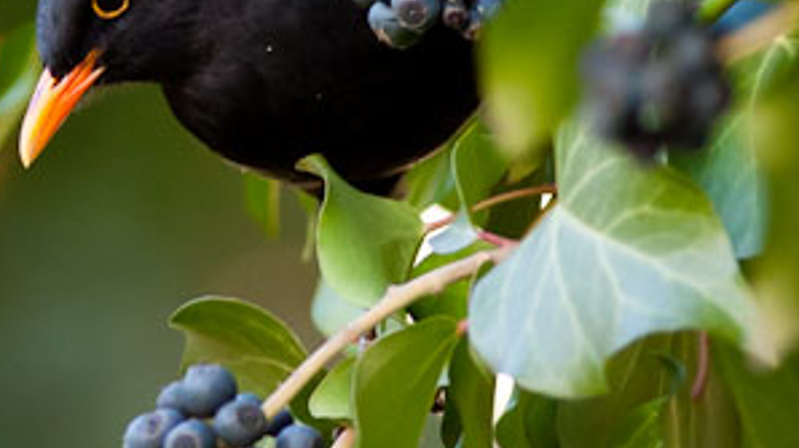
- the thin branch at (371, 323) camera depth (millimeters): 530
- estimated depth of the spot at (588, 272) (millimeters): 511
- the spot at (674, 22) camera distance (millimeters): 427
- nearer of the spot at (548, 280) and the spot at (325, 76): spot at (548, 280)
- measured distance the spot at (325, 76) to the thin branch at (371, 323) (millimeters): 185
